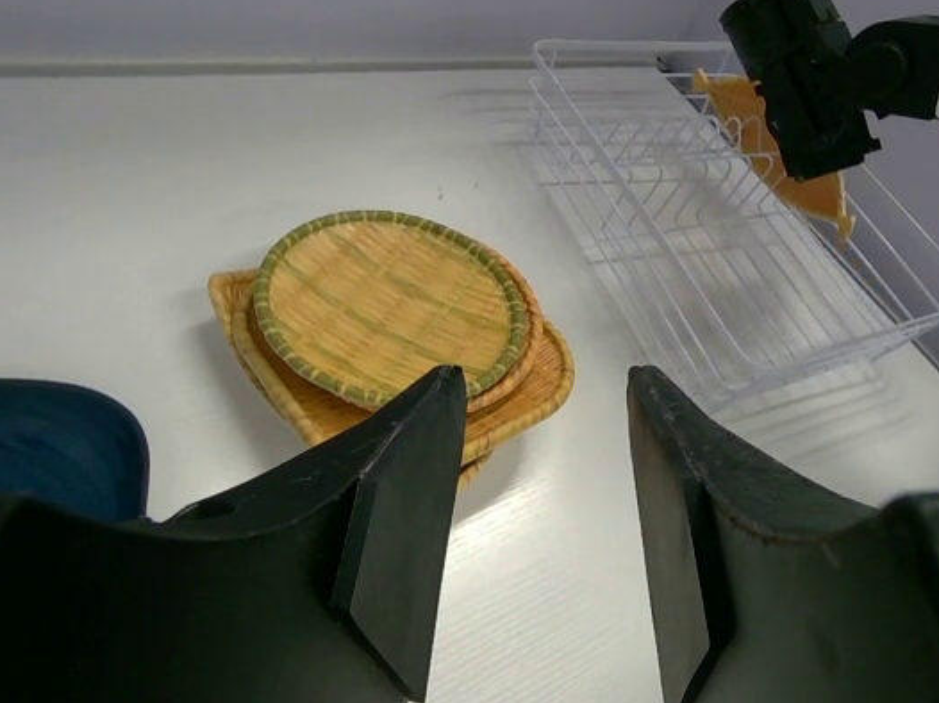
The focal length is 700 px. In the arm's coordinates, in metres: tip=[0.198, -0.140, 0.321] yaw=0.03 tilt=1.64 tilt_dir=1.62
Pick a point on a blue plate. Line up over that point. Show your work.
Blue plate: at (66, 448)
Going straight down, the gripper lands: below the image
Gap right in the image ≈ -0.176 m
Gap up in the image ≈ 0.111 m
Image right, in the arm's axes = (cos(yaw), sin(yaw)) = (cos(0.03), sin(0.03)) = (1.000, 0.030)
Image up, in the arm's axes = (-sin(yaw), cos(yaw)) = (-0.030, 1.000)
Move = gap right * image right + gap up * image up = -0.176 * (1.000, 0.030) + 0.111 * (-0.030, 1.000) = (-0.179, 0.106) m
Target = tip + move = (0.198, -0.140) + (-0.179, 0.106) = (0.019, -0.034) m
Length of the move = sqrt((-0.179)^2 + 0.106^2) = 0.208 m
Lined up to begin with (within 0.02 m)? 0.208 >= 0.02, so no
